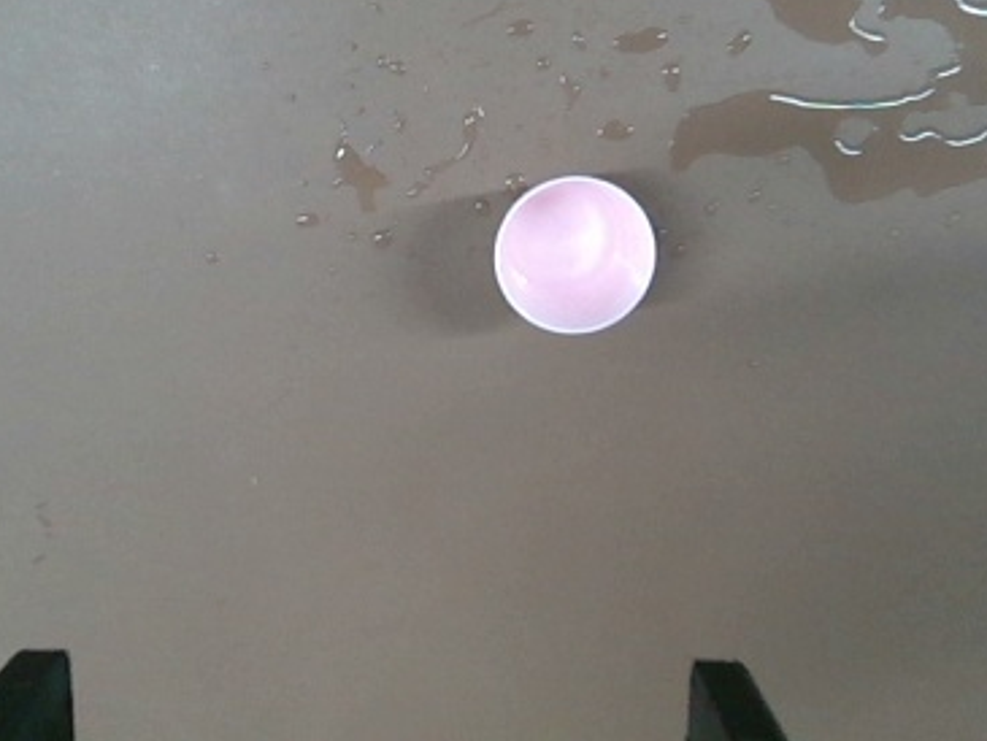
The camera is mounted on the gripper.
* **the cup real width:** 0.088 m
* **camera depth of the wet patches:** 0.563 m
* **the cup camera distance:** 0.580 m
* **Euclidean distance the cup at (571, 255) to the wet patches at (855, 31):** 0.194 m
